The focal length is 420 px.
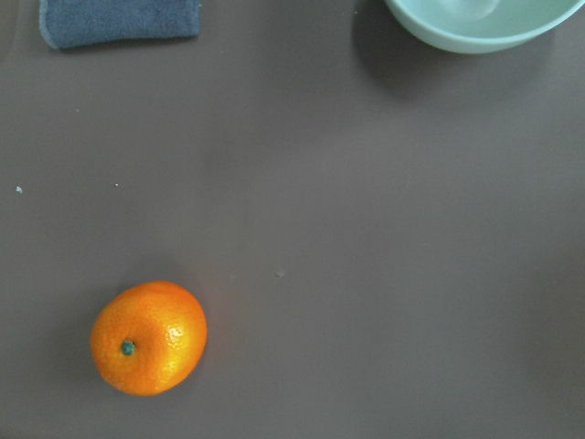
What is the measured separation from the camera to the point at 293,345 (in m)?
0.302

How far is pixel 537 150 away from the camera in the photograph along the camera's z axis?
28.5 centimetres

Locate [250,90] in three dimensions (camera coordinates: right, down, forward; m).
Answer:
(-0.031, -0.095, 0.313)

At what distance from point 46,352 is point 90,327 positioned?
4.2cm

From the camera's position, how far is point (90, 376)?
322 mm

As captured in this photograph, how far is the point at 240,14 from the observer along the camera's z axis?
316mm

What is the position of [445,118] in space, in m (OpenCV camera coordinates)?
(0.106, -0.069, 0.294)

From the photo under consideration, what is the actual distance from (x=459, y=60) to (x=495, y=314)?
176 millimetres

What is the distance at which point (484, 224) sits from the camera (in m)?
0.288

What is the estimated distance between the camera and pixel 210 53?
1.045 ft

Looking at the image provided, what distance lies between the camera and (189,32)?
31.6cm

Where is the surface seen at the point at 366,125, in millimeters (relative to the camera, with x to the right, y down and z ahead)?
(52, -66, 301)

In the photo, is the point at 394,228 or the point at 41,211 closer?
the point at 394,228

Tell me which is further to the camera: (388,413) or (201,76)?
(201,76)

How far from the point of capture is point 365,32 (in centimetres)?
30.3

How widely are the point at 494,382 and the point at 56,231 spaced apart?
0.342 metres

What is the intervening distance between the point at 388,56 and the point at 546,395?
0.254m

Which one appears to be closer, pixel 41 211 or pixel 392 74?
pixel 392 74

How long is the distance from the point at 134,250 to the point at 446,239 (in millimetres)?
229

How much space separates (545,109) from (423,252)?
0.127 m

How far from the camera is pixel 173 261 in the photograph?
12.49 inches
